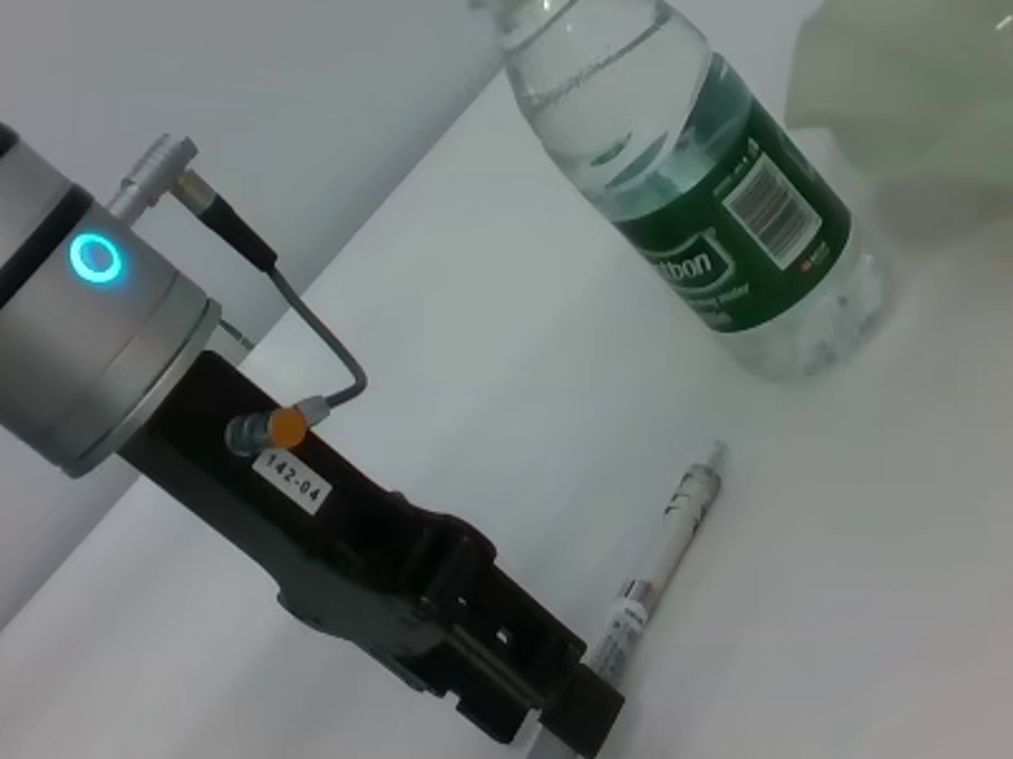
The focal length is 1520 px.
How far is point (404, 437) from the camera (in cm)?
66.3
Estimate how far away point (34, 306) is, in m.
0.341
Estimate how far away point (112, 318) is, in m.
0.350
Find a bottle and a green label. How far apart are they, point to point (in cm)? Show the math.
Bottle: pixel (631, 102), depth ≈ 44.0 cm
Green label: pixel (759, 230), depth ≈ 45.4 cm
Offset in the image plane ≈ 5.4 cm
Depth offset = 45.4 - 44.0 = 1.4 cm
Straight-line distance = √(offset in the image plane² + depth offset²) = √(5.4² + 1.4²) = 5.6 cm
